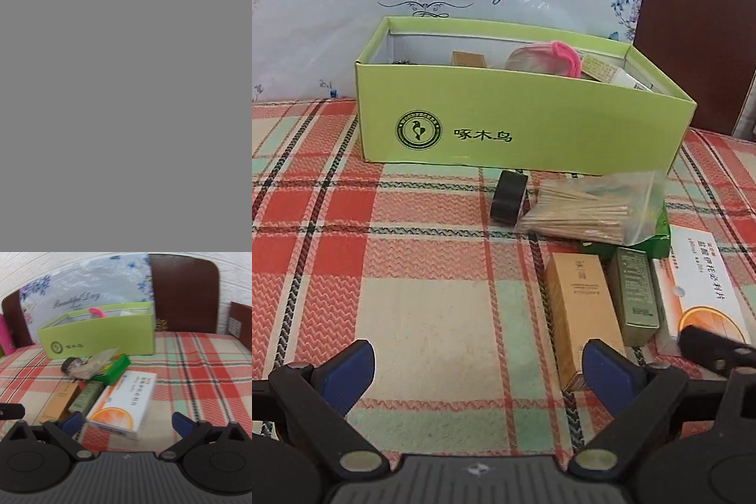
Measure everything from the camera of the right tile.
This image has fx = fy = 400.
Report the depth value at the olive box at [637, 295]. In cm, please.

22.8

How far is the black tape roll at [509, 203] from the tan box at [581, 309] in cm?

9.1

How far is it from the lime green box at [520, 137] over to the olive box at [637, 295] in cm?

15.8

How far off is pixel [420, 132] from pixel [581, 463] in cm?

28.2

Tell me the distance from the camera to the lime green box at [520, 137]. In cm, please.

31.1

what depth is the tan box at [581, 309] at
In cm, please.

21.1

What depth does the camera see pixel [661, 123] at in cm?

31.1

